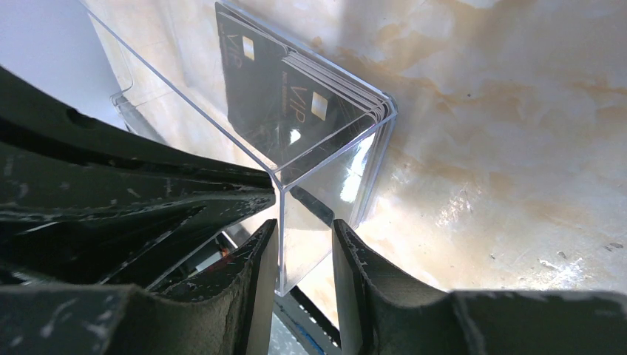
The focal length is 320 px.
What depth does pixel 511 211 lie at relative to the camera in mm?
114

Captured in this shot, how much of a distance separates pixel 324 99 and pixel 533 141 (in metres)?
0.077

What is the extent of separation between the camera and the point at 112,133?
107mm

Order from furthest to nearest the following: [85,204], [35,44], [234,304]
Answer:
1. [35,44]
2. [85,204]
3. [234,304]

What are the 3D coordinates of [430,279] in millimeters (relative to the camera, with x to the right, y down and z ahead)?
(62, 53, 168)

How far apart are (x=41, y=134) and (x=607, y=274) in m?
0.173

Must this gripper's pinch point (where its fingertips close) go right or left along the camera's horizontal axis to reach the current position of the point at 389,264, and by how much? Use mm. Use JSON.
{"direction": "right", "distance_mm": 26}

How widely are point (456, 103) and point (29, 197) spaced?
4.91 inches

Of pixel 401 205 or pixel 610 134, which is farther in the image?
pixel 401 205

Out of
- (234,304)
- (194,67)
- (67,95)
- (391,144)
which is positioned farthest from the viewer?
(67,95)

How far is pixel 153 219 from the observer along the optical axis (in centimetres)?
12.0

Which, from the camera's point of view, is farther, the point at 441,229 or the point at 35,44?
the point at 35,44

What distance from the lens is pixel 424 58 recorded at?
0.108 m

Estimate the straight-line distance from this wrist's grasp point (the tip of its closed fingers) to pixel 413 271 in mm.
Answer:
72

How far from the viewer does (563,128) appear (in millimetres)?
89

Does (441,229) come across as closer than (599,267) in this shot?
No

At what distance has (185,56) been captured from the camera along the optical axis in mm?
251

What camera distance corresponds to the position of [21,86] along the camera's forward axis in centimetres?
8.8

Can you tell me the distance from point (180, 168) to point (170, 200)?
1.6cm

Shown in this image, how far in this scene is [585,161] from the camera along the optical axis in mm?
89

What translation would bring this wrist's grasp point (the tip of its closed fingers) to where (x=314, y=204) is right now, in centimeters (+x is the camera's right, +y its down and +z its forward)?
(0.4, -1.0, -0.9)

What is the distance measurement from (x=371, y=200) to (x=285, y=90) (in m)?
0.072

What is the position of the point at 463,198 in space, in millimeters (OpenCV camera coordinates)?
(59, 7, 126)

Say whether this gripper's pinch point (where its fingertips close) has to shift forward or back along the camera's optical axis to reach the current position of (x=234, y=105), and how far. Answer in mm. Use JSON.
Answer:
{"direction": "forward", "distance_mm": 69}

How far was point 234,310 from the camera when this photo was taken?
0.202 ft

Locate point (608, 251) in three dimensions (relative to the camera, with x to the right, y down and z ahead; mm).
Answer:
(90, 22, 96)

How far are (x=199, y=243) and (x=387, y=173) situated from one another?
92 mm
